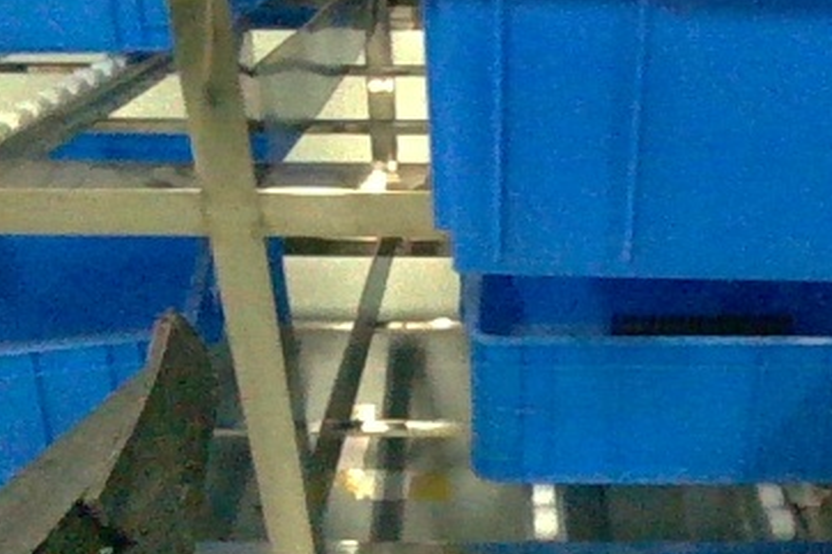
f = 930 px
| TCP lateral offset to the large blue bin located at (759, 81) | Right: 4.0 in. |
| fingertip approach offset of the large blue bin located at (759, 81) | 12.7 in. |
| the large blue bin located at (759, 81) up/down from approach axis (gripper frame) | Down: 4.8 in. |
